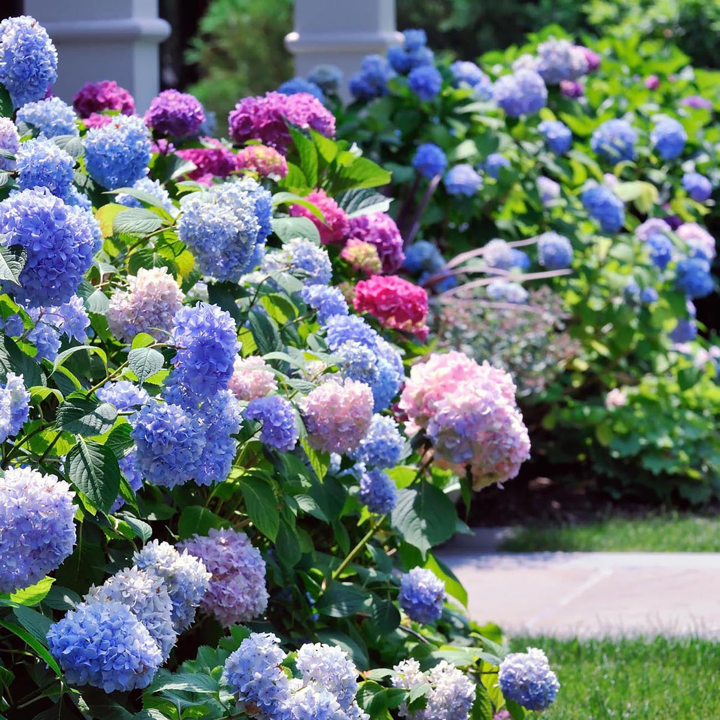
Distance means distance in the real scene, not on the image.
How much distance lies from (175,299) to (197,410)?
18.7 inches

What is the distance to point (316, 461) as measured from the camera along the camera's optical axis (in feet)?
14.9

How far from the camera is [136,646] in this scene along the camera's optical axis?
3036 millimetres

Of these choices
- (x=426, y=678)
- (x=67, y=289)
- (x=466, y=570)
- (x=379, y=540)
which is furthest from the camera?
(x=466, y=570)

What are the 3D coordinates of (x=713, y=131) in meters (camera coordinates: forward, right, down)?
(12.71, 1.89, -1.22)

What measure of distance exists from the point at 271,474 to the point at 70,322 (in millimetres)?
730

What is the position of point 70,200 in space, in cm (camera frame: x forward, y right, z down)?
(417, -51, -28)

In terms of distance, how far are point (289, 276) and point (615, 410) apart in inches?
250

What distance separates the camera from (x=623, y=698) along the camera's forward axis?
604 centimetres

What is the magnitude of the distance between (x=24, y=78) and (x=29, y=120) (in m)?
0.42

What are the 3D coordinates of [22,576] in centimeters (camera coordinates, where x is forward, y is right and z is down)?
(292, -41, 27)

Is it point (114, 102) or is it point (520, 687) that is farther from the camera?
point (114, 102)

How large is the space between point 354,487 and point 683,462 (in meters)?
5.87

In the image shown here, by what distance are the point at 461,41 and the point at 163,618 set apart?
101 feet

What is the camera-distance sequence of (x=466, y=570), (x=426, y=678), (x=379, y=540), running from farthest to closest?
(x=466, y=570), (x=379, y=540), (x=426, y=678)

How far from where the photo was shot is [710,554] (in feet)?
30.2

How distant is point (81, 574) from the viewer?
3643mm

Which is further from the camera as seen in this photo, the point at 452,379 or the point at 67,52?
the point at 67,52

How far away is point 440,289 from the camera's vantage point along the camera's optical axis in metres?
10.0

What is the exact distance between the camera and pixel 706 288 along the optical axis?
11219 millimetres

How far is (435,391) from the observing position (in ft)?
15.0

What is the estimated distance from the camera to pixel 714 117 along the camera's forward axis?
14.2 metres

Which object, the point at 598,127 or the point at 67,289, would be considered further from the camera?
the point at 598,127
